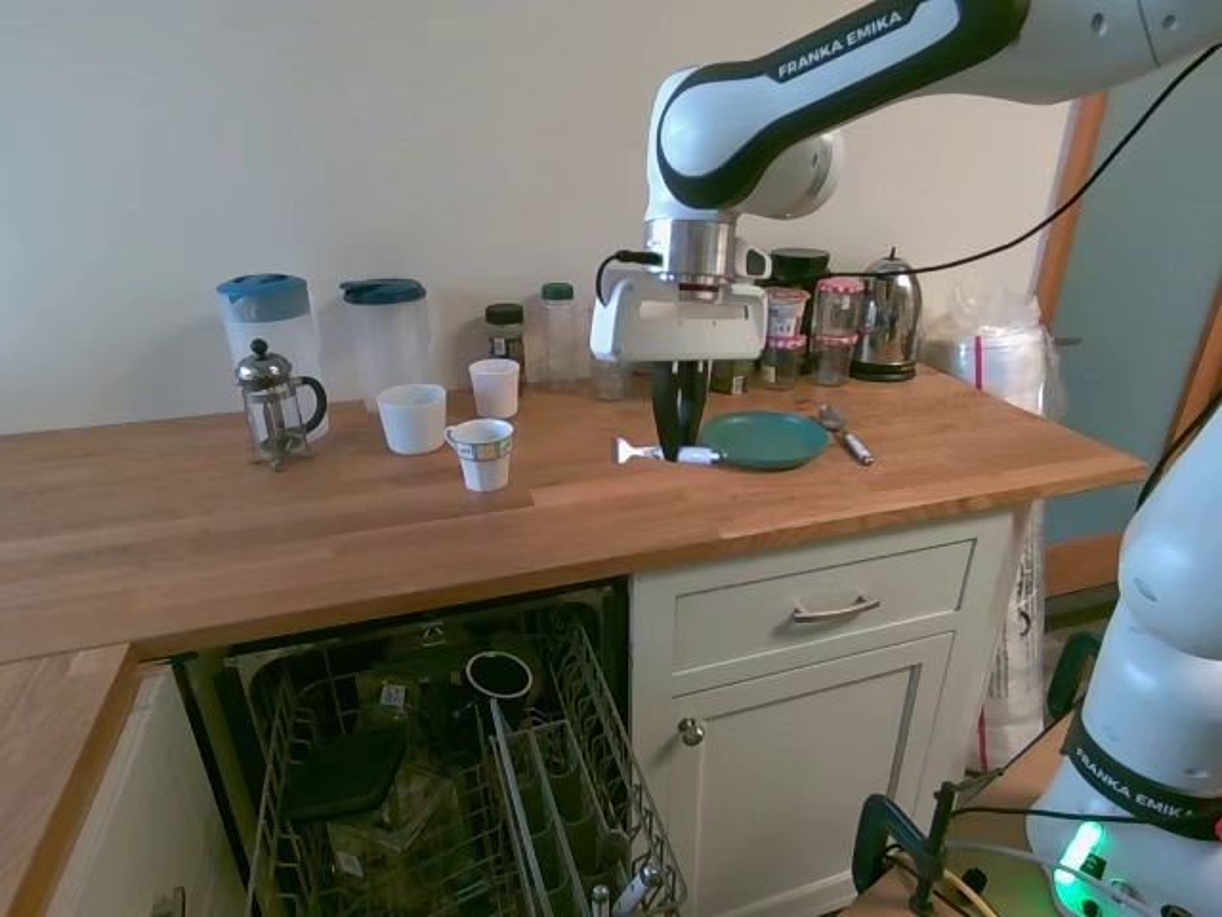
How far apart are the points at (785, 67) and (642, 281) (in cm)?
21.1
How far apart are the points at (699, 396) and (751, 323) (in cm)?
9.2
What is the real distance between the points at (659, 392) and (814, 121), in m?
0.291
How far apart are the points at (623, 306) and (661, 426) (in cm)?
13.8
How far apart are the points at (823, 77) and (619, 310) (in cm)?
24.1
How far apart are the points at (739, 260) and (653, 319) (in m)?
0.103
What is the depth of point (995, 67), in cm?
47.2
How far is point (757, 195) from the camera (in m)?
0.584
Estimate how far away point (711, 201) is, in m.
0.572
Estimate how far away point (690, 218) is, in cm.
67.4
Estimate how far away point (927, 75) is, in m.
0.476
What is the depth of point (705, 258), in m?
0.682
